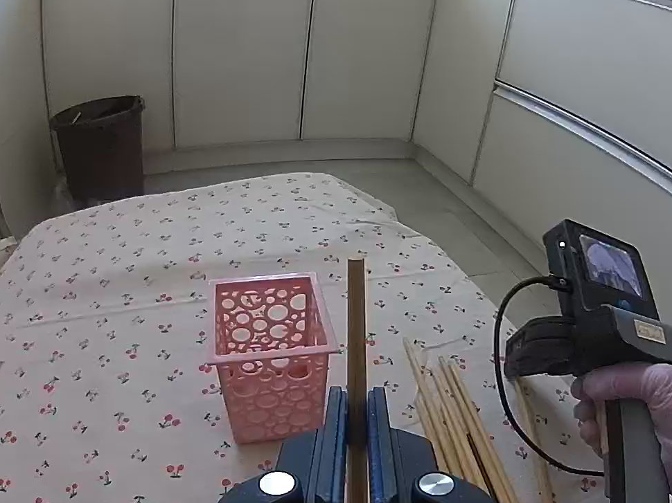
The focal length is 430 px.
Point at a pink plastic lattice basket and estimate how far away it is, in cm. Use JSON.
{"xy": [273, 330], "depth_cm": 31.6}
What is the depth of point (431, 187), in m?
1.348
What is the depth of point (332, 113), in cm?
129.6
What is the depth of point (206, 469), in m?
0.276
